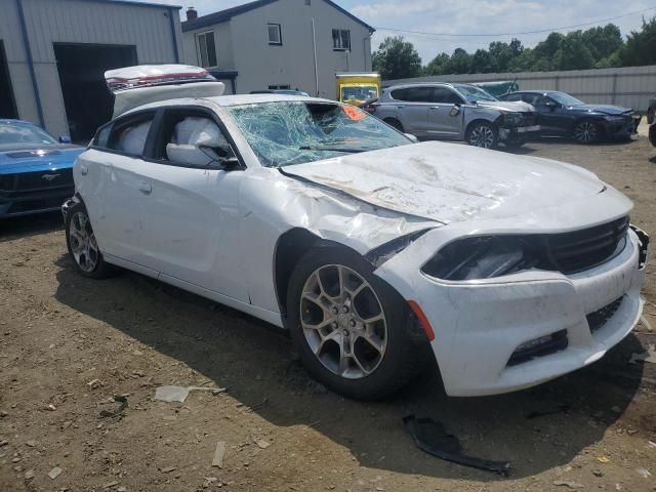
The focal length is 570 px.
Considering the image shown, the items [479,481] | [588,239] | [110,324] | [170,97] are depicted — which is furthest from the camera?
[170,97]

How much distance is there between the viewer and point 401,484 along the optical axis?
7.96ft

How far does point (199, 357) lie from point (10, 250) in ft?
13.5

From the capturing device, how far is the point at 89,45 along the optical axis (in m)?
18.5

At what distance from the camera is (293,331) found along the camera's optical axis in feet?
10.7

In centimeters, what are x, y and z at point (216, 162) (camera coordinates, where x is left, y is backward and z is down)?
(74, -385, -56)

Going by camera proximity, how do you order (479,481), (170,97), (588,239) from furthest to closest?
(170,97)
(588,239)
(479,481)

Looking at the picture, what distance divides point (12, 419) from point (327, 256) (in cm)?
194

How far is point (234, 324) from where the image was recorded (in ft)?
13.8

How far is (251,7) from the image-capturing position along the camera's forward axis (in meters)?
27.5

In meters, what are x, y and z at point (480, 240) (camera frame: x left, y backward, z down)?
(-0.70, -2.64, -0.03)

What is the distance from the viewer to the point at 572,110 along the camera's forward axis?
15633 millimetres

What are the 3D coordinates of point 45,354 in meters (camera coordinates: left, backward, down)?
(1.93, -3.91, 0.74)

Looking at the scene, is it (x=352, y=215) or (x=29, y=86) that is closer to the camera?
(x=352, y=215)

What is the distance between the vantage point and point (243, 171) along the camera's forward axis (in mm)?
3547

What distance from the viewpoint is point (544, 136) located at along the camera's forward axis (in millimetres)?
16672

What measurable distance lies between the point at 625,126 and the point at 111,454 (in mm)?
15942

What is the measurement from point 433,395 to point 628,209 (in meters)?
1.49

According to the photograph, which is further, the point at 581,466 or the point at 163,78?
the point at 163,78

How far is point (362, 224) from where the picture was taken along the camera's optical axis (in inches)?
113

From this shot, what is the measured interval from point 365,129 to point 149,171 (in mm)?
1658

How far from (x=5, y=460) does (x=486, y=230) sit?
253cm

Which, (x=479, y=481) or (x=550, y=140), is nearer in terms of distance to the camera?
(x=479, y=481)
